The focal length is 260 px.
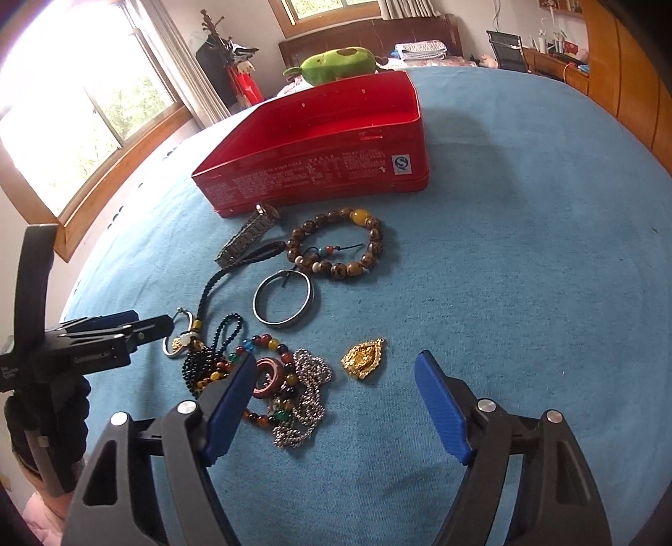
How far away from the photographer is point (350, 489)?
0.366ft

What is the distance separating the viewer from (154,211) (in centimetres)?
40.7

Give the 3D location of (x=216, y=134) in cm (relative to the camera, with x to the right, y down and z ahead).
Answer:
(-34.2, -43.3, 58.9)

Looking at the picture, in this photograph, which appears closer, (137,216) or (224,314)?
(224,314)

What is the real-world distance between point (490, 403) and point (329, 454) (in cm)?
10.0

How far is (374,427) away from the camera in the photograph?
0.129 metres

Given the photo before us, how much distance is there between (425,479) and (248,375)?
4.23 inches

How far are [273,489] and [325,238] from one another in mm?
192

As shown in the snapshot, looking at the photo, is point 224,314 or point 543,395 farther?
point 224,314

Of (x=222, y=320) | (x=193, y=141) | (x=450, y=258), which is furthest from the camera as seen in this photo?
(x=193, y=141)

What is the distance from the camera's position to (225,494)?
122mm

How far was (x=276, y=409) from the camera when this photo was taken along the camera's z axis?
0.474ft

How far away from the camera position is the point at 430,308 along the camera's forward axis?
0.156 meters

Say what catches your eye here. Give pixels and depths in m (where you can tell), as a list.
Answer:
- dark bangle (283, 305)
- window (84, 105)
- colored bead string (291, 379)
- brown bead bracelet (336, 244)
- silver chain (308, 395)
- green plush toy (336, 63): 0.428 m

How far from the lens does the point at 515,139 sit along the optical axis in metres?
0.223

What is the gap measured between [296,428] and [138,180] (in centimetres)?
179.5

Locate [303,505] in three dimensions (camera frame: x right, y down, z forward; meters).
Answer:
(-0.019, 0.129, 0.111)

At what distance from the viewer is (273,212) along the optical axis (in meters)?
0.240
